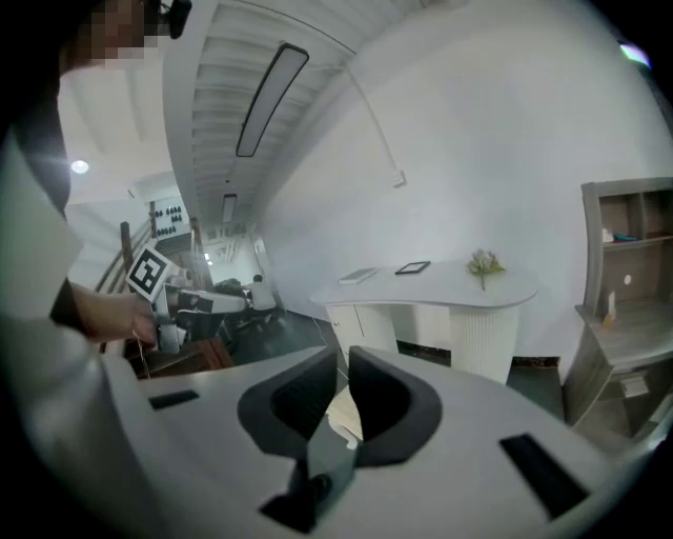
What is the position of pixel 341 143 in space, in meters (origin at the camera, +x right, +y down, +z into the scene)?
(0.007, -1.074, 1.162)

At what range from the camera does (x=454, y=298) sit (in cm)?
45.3

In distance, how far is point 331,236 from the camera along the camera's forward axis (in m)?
1.569

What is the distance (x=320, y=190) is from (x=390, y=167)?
0.778 meters

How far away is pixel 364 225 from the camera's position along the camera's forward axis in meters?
1.260

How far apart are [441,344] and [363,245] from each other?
3.338 feet

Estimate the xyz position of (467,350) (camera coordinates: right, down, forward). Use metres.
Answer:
(0.507, 0.327, 0.490)

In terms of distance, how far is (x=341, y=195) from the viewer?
1.335m

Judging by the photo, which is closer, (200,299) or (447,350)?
(200,299)

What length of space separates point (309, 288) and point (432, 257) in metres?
1.657

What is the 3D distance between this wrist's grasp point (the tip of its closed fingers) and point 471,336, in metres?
0.643

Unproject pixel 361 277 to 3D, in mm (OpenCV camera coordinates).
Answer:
(140, 62, 1054)

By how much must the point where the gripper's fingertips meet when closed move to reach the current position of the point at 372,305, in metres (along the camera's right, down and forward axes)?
(0.191, 0.161, 0.770)

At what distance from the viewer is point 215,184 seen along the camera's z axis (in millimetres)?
1845

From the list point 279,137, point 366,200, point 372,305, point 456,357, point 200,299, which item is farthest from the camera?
point 279,137

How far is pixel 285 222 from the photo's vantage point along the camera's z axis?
216.4cm

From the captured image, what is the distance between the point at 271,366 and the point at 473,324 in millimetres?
652

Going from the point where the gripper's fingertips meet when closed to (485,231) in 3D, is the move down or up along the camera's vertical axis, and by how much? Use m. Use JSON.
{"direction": "up", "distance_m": 0.257}

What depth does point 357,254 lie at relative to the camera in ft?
4.611

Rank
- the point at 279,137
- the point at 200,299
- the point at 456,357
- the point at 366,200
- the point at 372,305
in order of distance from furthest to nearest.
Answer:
1. the point at 279,137
2. the point at 366,200
3. the point at 372,305
4. the point at 456,357
5. the point at 200,299

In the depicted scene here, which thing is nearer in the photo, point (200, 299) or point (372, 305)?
point (200, 299)

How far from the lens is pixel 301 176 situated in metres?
1.655

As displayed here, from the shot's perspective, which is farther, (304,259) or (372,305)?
(304,259)

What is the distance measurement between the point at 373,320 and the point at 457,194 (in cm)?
87.5

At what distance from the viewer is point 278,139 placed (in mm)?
1659

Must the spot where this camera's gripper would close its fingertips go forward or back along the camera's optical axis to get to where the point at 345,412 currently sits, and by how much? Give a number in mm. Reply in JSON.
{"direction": "forward", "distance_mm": 452}

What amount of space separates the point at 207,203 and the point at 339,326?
9.740 ft
